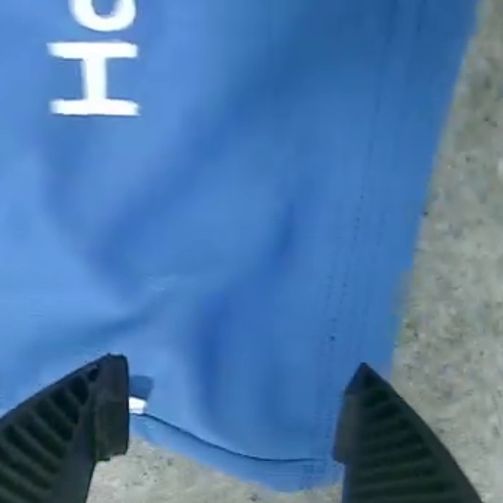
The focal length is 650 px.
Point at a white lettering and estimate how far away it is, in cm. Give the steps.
Position in the image: (93, 55)
Edge pixels: (94, 42), (94, 115)
Apparent size = 115 - 42 = 73 px
Real size ≈ 1.8 cm
Depth = focal length · real size / apparent size = 650 · 1.8 / 73 = 16.0 cm
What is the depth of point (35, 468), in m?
0.099
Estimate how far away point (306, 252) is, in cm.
18.4
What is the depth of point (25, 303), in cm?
19.4
